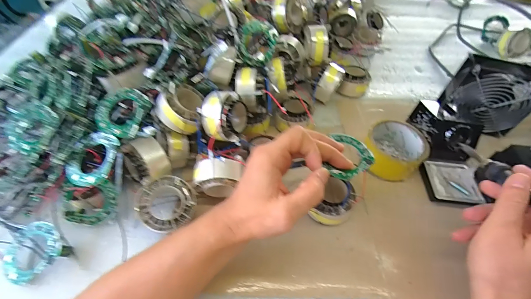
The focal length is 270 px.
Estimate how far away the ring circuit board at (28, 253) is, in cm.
31.2
